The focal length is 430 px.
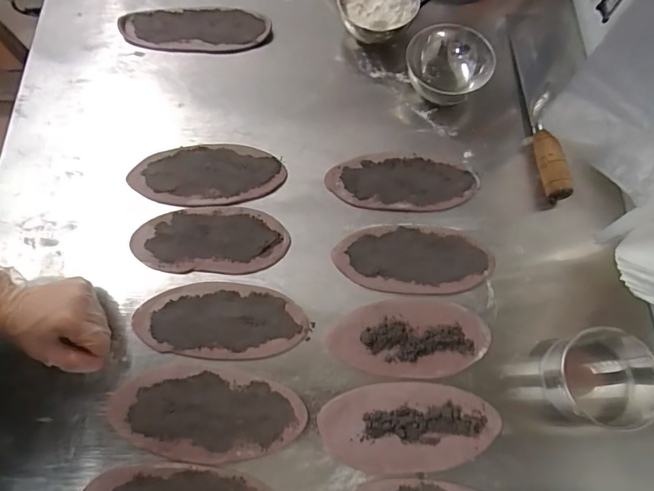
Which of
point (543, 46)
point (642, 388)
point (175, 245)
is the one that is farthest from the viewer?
point (543, 46)

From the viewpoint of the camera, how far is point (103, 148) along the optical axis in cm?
56.7

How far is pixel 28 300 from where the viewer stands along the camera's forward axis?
0.441m

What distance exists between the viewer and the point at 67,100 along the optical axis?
589 mm

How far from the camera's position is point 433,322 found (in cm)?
49.1

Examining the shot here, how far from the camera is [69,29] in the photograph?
2.121 ft

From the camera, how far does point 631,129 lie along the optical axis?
462 millimetres

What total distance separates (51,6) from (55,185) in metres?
0.314

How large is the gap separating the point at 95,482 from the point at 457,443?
0.371 metres

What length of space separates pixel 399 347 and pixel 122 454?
31.0 centimetres

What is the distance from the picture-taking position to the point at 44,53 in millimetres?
626

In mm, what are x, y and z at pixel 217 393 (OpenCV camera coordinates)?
(-117, 159, 466)

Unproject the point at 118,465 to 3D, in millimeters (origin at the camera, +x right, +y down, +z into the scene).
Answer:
(-212, 225, 443)

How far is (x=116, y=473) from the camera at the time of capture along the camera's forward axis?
44.0 centimetres

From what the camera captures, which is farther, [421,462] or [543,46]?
[543,46]

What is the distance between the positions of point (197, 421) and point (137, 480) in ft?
0.254

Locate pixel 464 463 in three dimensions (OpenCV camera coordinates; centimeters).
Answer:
(14.0, 22.3, 44.4)

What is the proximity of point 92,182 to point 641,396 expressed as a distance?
25.80 inches

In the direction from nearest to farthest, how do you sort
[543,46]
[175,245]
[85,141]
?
[175,245]
[85,141]
[543,46]

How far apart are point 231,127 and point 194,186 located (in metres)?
0.096

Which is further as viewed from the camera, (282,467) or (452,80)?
(452,80)

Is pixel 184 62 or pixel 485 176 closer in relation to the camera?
pixel 485 176

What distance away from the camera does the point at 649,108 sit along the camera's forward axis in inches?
17.15
